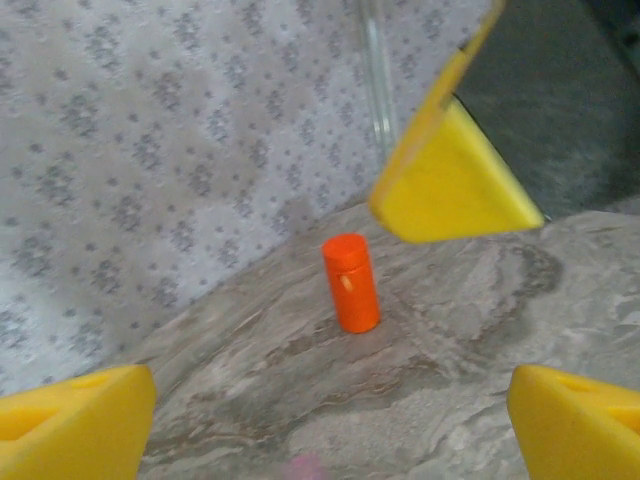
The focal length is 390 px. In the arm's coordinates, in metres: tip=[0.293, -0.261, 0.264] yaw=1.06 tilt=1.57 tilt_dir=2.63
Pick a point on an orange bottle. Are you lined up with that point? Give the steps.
Orange bottle: pixel (350, 283)
Spot straight below the gripper: below the image
Offset right in the image ≈ -0.011 m
Offset up in the image ≈ 0.301 m
Image right, in the arm's axes = (cos(yaw), sin(yaw)) = (cos(1.06), sin(1.06)) = (0.489, 0.872)
Image up, in the arm's axes = (-sin(yaw), cos(yaw)) = (-0.872, 0.489)
Move = offset right × image right + offset up × image up = -0.011 × (0.489, 0.872) + 0.301 × (-0.872, 0.489) = (-0.268, 0.138) m
Target = tip + move = (0.293, -0.261) + (-0.268, 0.138) = (0.025, -0.123) m
Distance to move = √((-0.268)² + 0.138²) = 0.301 m
Lined up (within 0.02 m)? 0.301 ≥ 0.02, so no
